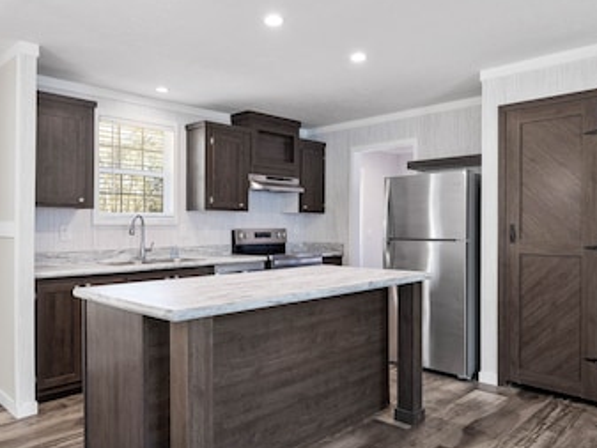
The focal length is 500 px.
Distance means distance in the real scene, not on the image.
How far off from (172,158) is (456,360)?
3.25 meters

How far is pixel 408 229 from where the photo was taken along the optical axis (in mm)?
4408

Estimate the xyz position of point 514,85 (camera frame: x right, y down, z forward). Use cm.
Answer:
(161, -103, 382)

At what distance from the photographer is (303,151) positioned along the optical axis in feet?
19.4

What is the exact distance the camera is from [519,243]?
377cm

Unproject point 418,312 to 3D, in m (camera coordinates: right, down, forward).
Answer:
(0.75, 0.56, 3.13)

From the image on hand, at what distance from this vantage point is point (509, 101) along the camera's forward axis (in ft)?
12.6

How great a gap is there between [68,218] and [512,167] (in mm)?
3631

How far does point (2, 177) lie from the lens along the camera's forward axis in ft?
11.5

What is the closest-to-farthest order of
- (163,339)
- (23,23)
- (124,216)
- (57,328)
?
(163,339)
(23,23)
(57,328)
(124,216)

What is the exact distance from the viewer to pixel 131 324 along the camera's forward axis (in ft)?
6.80

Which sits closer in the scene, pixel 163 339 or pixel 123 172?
pixel 163 339

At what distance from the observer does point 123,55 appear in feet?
11.6

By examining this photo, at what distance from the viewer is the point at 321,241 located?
623 centimetres

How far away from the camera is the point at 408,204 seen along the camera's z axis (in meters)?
4.42

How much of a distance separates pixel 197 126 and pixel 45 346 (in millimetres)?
2499

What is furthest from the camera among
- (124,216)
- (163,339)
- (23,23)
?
(124,216)

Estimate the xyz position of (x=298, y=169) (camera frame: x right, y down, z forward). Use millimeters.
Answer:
(-7, -624, 5765)

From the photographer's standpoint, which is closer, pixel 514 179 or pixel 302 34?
pixel 302 34

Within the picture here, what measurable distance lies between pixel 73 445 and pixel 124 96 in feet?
9.99

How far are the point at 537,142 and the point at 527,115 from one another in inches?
8.5

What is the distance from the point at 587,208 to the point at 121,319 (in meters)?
3.10

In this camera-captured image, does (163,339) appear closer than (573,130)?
Yes
